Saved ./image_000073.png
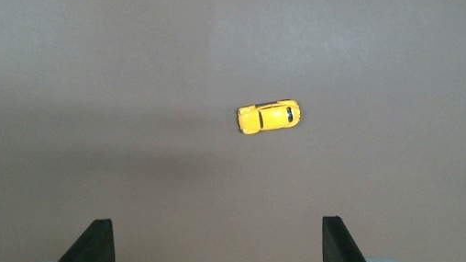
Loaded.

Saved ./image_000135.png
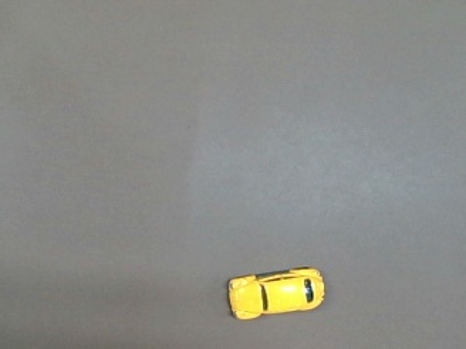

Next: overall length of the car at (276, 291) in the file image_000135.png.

0.105 meters

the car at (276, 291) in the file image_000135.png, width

0.042 meters

